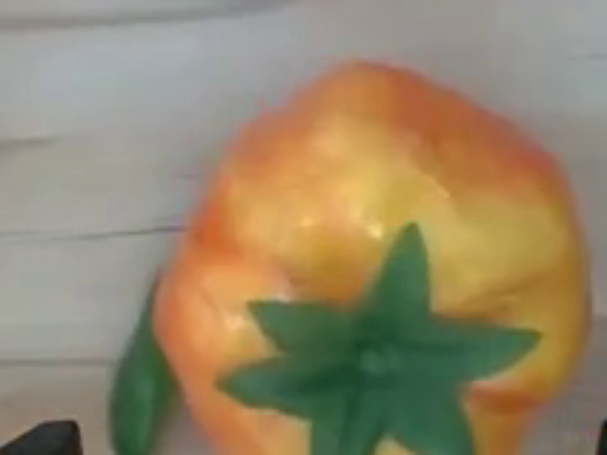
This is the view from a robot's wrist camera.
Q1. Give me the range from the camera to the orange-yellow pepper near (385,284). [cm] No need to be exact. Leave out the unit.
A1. 15

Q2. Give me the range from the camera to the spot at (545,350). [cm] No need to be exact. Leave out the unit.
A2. 15

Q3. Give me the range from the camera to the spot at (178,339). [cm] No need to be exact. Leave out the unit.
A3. 16

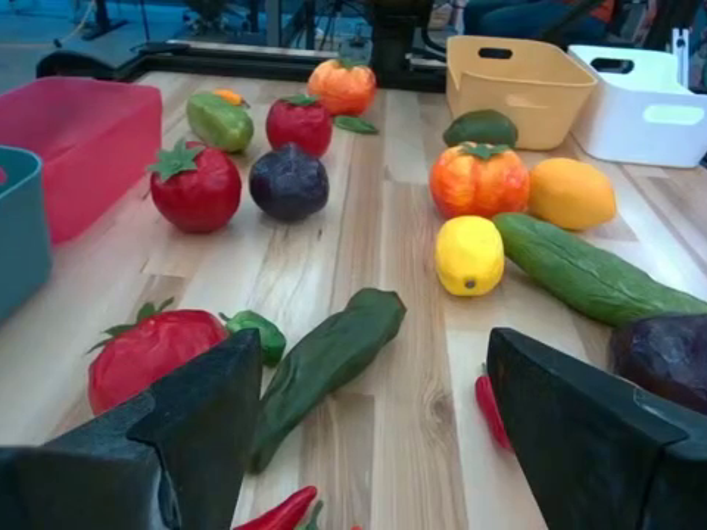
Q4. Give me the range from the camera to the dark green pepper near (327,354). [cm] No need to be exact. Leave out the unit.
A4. 24

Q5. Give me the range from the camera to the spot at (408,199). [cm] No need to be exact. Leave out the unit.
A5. 44

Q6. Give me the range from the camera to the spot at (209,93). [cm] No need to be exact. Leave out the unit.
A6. 51

